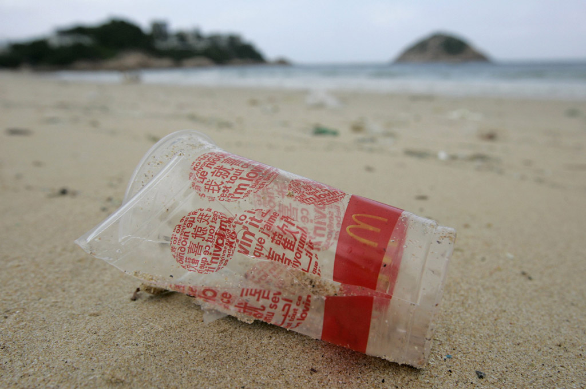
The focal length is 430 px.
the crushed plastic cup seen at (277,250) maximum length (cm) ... 13
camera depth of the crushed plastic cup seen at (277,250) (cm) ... 16
